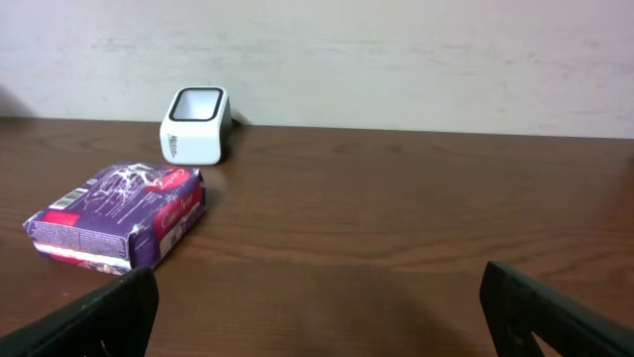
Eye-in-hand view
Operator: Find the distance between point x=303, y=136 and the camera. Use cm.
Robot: Looks like 57.9 cm.
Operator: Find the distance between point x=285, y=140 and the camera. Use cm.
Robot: Looks like 56.2 cm.
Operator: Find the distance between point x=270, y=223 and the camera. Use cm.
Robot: Looks like 37.2 cm.
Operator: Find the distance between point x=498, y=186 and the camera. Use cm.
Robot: Looks like 44.0 cm.
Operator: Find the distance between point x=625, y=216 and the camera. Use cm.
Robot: Looks like 38.6 cm.
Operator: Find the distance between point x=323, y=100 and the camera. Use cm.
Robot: Looks like 58.5 cm.
